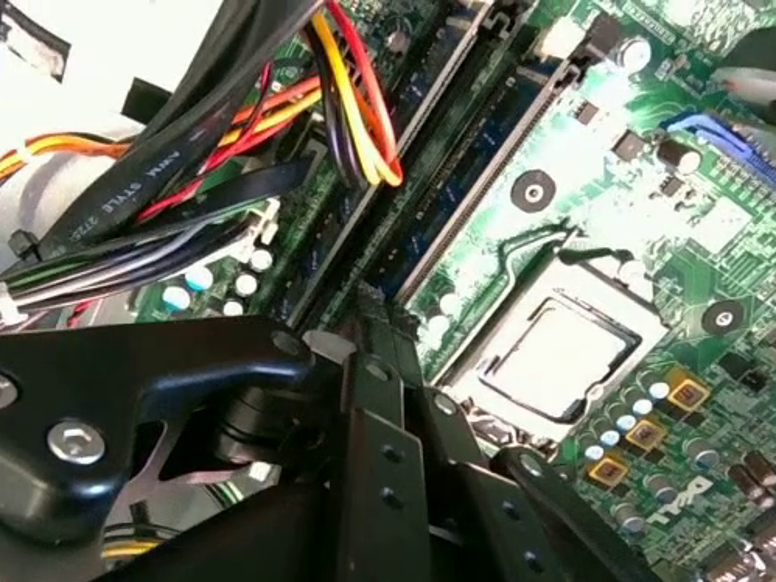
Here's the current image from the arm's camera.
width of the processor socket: 5 cm
